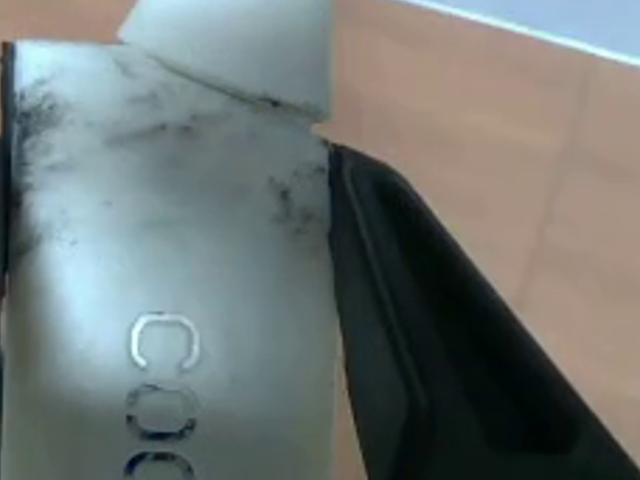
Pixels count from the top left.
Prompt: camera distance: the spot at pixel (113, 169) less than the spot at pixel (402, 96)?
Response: Yep.

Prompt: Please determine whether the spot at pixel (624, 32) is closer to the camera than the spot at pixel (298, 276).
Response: Nope.

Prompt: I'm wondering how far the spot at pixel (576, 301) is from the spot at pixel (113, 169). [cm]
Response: Roughly 46.3 cm.

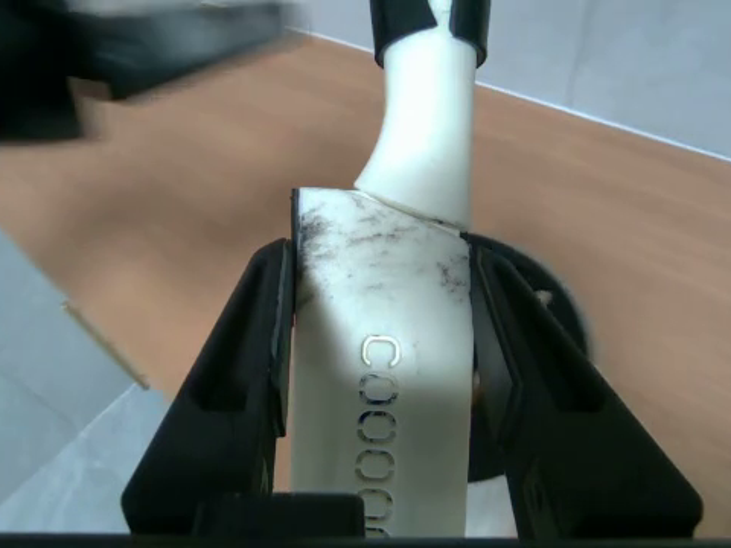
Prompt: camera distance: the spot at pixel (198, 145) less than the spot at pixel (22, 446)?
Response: Yep.

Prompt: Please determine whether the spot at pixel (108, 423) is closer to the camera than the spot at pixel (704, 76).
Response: Nope.

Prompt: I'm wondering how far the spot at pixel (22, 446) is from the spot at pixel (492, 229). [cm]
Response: Roughly 127.6 cm.

